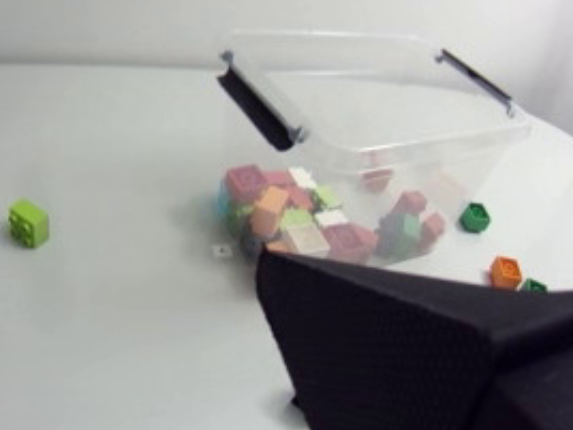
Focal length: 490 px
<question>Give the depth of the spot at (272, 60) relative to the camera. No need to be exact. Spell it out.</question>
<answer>four hundred thirty-eight millimetres</answer>
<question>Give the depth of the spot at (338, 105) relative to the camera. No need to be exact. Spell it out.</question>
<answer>five hundred sixteen millimetres</answer>
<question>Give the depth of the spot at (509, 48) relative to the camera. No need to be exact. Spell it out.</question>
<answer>nine hundred seventy-one millimetres</answer>
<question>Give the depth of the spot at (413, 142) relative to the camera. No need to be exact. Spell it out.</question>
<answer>three hundred thirty millimetres</answer>
